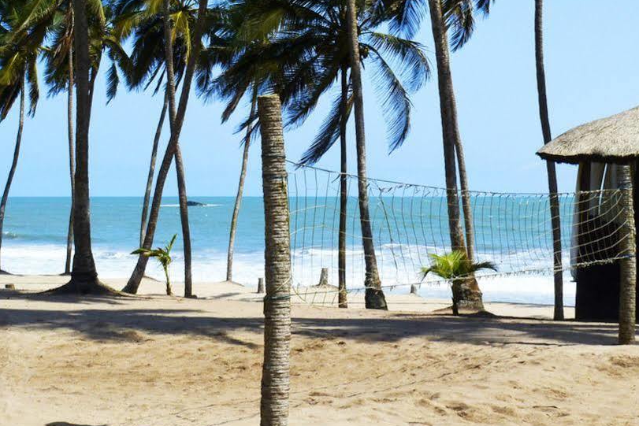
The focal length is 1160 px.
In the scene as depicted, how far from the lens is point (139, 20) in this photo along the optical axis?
25.5 meters

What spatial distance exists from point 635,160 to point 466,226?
10.5 feet

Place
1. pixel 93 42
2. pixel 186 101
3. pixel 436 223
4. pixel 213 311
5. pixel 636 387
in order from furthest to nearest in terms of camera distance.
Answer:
pixel 436 223 > pixel 93 42 > pixel 186 101 > pixel 213 311 > pixel 636 387

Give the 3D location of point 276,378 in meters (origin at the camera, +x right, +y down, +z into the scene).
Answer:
(-0.25, 0.96, 6.76)

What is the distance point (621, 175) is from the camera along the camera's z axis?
385 inches

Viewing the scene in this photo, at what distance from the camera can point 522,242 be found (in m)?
40.9

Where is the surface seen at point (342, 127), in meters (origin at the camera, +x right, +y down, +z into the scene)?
(0.47, -1.68, 23.24)

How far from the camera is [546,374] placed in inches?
330

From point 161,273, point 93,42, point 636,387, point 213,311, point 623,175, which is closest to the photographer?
point 636,387

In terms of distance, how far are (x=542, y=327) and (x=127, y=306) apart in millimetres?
4788

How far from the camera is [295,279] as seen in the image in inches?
1480

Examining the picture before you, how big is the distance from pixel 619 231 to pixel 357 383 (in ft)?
10.1

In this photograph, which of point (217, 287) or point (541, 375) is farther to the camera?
point (217, 287)

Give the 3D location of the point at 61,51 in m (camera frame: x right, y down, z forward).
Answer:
(-5.65, -3.53, 26.66)

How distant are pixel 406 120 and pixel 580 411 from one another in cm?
1502

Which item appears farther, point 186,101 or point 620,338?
point 186,101

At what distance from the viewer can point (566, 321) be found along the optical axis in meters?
13.2

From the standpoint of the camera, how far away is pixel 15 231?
68.2 meters

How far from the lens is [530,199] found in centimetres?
1090

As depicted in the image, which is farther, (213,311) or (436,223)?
(436,223)

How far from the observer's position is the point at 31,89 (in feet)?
103

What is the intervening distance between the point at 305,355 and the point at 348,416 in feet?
7.21

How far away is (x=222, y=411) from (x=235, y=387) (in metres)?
0.86
